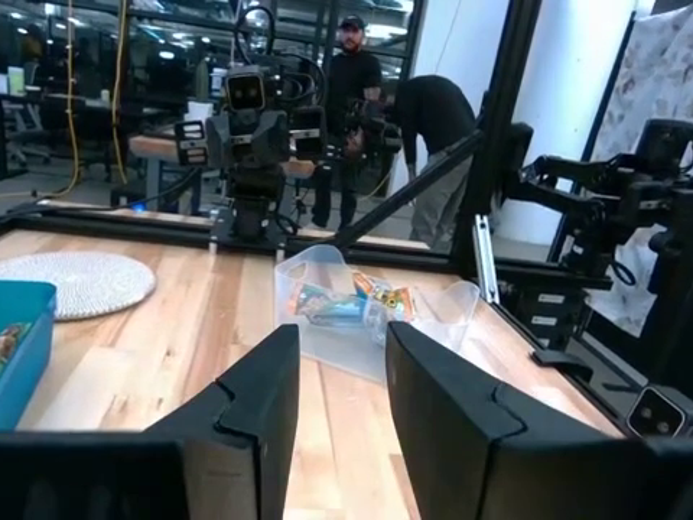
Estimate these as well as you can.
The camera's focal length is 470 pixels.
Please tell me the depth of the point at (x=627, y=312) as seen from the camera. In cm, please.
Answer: About 261.0 cm
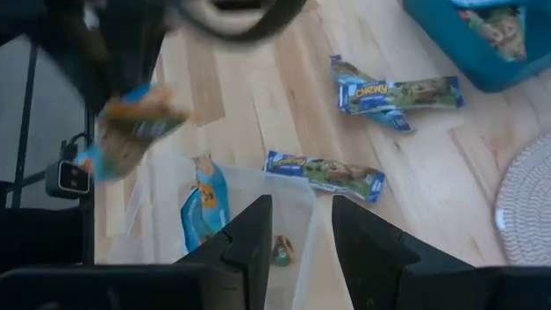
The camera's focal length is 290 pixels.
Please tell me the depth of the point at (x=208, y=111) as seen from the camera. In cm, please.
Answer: About 40.9 cm
